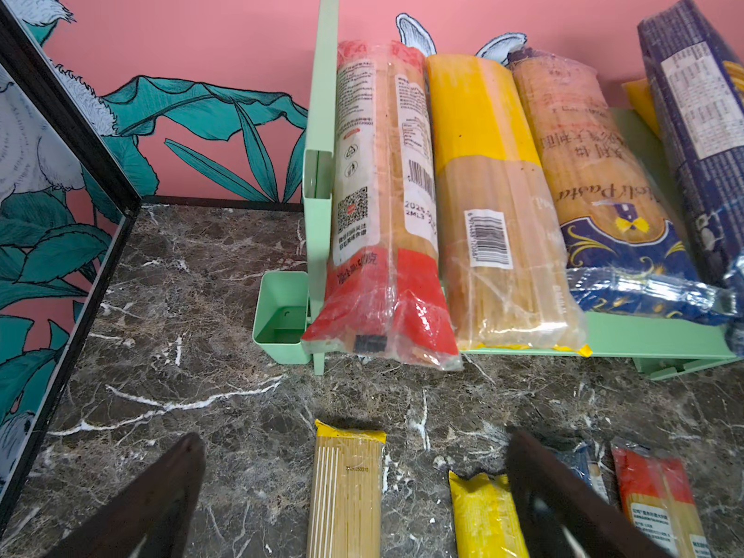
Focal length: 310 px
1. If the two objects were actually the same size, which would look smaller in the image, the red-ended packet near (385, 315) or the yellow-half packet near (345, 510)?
The yellow-half packet
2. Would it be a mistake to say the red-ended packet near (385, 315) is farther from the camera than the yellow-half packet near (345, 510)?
Yes
